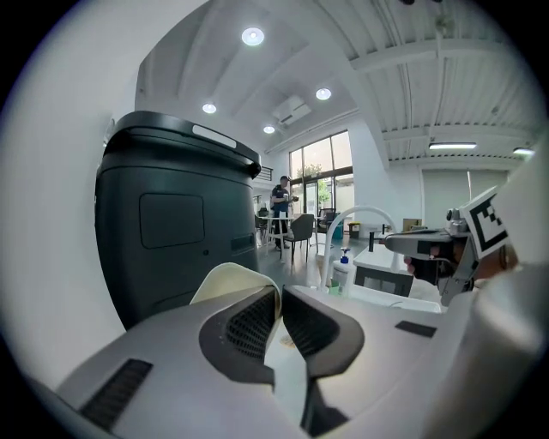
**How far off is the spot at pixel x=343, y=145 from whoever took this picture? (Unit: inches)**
Its depth is about 180.2 inches.

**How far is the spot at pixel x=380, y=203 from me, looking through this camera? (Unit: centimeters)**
Maybe 367.2 centimeters.

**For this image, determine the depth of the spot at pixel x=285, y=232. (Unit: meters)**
Around 2.421 meters.

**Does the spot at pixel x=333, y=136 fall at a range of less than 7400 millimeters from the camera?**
Yes

